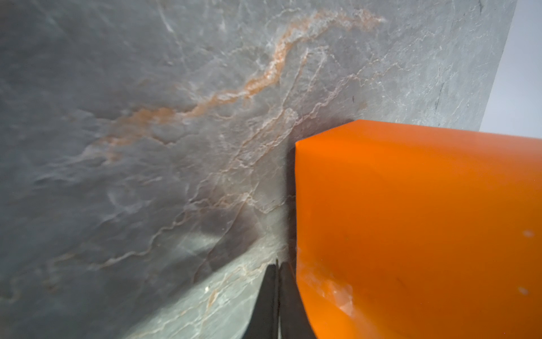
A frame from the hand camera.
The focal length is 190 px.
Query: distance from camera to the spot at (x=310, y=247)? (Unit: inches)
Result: around 4.4 in
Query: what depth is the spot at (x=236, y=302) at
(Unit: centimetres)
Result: around 11.2 cm
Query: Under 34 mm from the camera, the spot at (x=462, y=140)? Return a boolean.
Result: false
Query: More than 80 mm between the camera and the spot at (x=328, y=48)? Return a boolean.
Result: true
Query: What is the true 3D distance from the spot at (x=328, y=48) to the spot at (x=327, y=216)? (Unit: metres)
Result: around 0.088 m
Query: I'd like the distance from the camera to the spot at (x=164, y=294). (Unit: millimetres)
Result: around 85 mm
